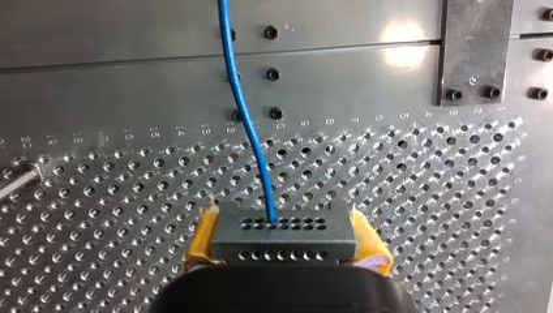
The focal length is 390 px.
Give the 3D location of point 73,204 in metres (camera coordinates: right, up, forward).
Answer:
(-0.170, -0.030, 0.327)

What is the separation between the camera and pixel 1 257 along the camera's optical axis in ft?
1.11

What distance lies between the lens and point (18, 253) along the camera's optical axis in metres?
0.34

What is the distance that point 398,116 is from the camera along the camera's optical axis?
1.042 ft

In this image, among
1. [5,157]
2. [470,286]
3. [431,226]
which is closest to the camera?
[5,157]

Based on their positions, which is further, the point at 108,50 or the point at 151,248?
the point at 151,248

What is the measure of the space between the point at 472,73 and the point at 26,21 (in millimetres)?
332

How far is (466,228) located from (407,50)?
0.559 ft

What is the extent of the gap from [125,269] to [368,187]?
225mm

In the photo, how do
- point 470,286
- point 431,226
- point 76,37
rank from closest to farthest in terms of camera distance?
point 76,37 < point 431,226 < point 470,286

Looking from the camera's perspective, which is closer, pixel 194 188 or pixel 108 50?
pixel 108 50

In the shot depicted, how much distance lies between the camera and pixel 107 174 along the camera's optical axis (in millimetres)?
320

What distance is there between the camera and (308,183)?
0.33 metres

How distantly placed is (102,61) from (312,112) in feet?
0.53

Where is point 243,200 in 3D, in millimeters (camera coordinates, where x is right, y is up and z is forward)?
(-30, -28, 335)

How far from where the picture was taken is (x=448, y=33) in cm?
29.4

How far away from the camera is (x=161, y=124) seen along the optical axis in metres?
0.31

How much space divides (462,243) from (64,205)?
1.150 ft

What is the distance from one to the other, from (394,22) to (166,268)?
0.912ft

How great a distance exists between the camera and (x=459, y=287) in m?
0.38

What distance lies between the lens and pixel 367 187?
1.104 feet

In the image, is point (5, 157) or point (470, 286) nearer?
point (5, 157)

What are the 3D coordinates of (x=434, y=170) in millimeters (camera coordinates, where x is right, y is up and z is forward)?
(133, -2, 334)
